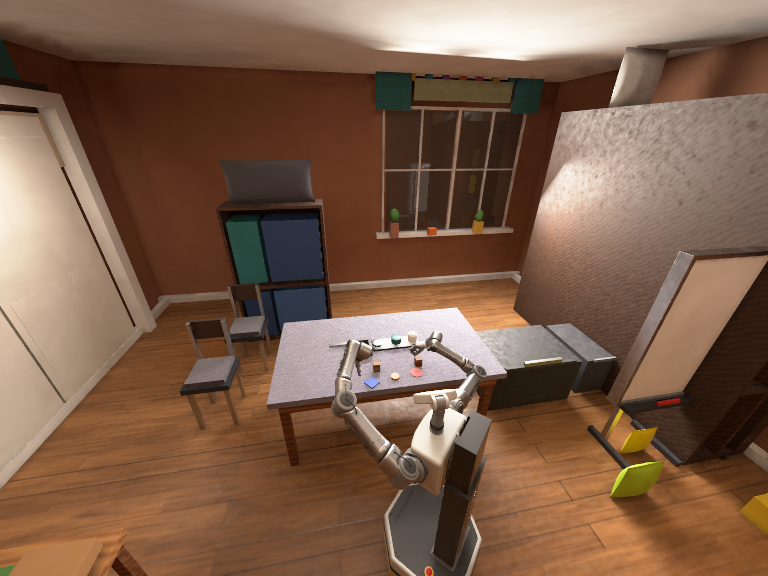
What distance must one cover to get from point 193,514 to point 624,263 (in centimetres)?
396.4

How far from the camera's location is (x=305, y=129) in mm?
3888

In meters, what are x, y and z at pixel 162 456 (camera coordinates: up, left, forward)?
(-1.350, 1.775, 2.359)

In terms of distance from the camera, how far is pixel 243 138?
3.811 metres

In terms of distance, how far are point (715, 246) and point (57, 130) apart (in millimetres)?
5536

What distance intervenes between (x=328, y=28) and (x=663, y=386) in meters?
3.661

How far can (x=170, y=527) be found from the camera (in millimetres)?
1934

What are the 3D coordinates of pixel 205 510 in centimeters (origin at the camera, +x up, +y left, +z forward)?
(-152.9, 122.7, 202.3)

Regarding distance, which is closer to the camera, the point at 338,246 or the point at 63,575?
the point at 63,575

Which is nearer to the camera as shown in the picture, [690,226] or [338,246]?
[690,226]

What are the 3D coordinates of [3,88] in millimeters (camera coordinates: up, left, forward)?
(1537, 2931, 2268)

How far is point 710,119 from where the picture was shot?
2.012 m

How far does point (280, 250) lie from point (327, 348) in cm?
139.6

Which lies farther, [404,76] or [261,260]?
[404,76]

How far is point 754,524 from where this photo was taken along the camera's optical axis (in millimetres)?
1980

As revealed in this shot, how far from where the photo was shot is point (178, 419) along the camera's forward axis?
2.666 m

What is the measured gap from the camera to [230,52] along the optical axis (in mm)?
2837

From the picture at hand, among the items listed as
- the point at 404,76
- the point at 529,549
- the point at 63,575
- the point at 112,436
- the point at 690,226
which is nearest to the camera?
the point at 63,575

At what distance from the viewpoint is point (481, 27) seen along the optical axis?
6.958 ft

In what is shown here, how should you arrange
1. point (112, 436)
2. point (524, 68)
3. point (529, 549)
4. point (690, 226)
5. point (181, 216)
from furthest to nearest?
point (181, 216) > point (524, 68) > point (112, 436) > point (690, 226) > point (529, 549)

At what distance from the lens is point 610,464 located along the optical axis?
7.663ft

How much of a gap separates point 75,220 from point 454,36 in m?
3.923

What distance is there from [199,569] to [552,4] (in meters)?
3.951
